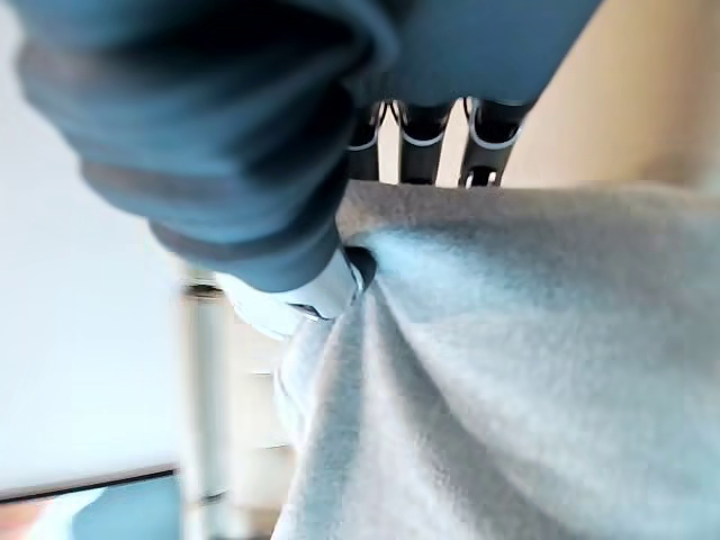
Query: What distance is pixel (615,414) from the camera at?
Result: around 11.0 centimetres
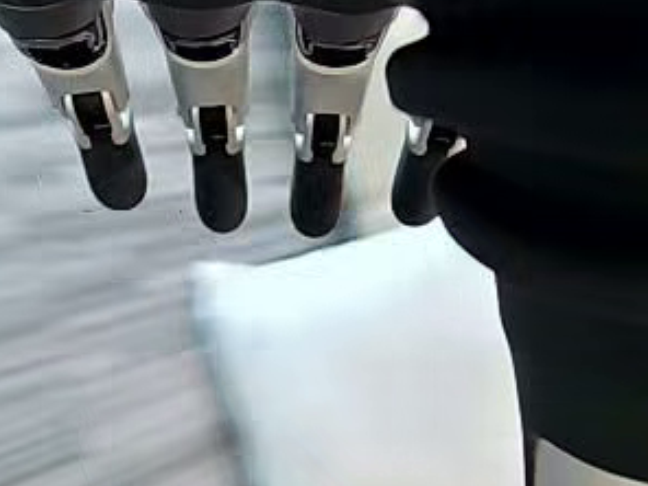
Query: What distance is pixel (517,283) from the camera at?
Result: around 6.4 centimetres
